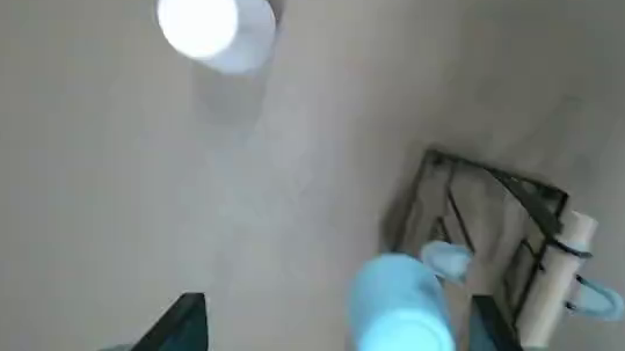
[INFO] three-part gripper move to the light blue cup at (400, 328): 0.9 inches right, then 1.0 inches down, then 1.2 inches forward
